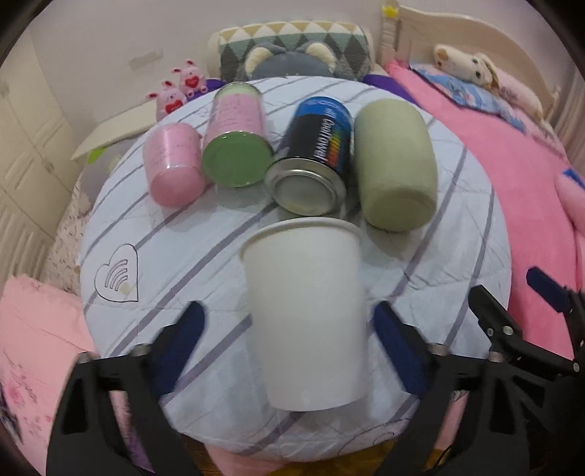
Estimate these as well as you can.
(1) The round table @ x=190, y=264 is how far from the camera?
Solution: The round table @ x=190, y=264 sits about 172 millimetres away.
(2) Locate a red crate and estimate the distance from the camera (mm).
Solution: I don't see any red crate in this image.
(3) Estimate the real-world distance between the spot at pixel x=320, y=341 and the dark blue can @ x=314, y=157.
Solution: Around 113 millimetres, point to point.
(4) Where along the depth axis is the spot at pixel x=286, y=397, counting from the camera?
Solution: About 88 millimetres from the camera.
(5) Point to the white paper cup.
Solution: x=307, y=311
(6) What depth would a depth sensor at the camera report for the spot at pixel x=438, y=93?
Solution: Somewhere near 644 millimetres.
